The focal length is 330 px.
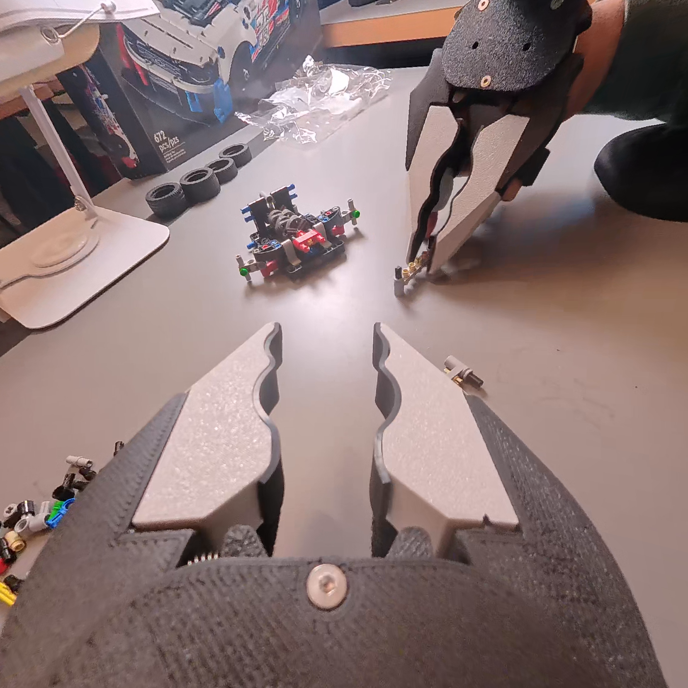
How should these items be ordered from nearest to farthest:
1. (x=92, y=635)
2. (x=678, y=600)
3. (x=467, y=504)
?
(x=92, y=635)
(x=467, y=504)
(x=678, y=600)

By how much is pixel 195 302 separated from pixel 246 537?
26.5cm

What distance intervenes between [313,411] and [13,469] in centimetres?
20.2

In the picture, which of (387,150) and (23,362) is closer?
(23,362)

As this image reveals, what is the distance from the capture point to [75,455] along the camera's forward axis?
206 mm

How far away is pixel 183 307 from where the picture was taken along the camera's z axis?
0.286 metres

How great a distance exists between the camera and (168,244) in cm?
35.9

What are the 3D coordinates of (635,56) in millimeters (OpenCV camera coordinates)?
(194, -192, 241)

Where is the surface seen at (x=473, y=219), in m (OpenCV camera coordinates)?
(0.085, -0.082, 0.229)

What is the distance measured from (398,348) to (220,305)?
21.0 centimetres

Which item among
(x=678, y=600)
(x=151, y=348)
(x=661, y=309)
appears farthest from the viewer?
(x=151, y=348)

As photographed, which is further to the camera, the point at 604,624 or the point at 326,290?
the point at 326,290

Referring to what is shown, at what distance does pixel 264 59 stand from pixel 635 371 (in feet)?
2.123

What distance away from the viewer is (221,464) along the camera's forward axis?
0.071m

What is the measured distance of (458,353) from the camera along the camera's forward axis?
8.51 inches

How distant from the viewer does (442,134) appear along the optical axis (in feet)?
0.760

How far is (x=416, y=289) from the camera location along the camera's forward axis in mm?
258

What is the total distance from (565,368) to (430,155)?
0.536 feet

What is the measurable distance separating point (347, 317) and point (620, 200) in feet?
0.788

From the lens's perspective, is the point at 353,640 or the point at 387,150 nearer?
the point at 353,640

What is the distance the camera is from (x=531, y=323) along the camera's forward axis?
0.223 metres

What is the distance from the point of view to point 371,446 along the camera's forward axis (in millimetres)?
185

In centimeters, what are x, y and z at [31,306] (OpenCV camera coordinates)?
(-30.7, -3.7, 31.5)
